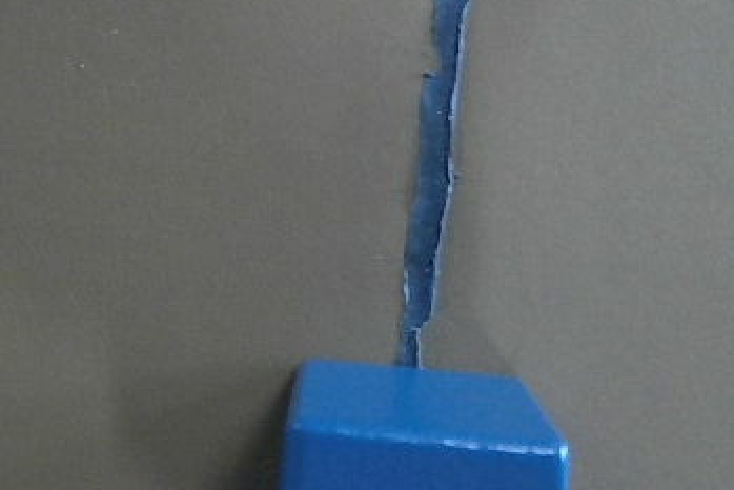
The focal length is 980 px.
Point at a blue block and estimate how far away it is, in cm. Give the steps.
Pixel: (383, 438)
Endpoints: (287, 436), (560, 436)
Size in the image = 560 − 287 = 273 px
True size ≈ 4.9 cm
Distance = focal length × true size ÷ size in the image = 980 × 4.9 ÷ 273 = 17.6 cm
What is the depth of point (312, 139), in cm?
22.0
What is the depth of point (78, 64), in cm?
21.9
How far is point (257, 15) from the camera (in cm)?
22.0
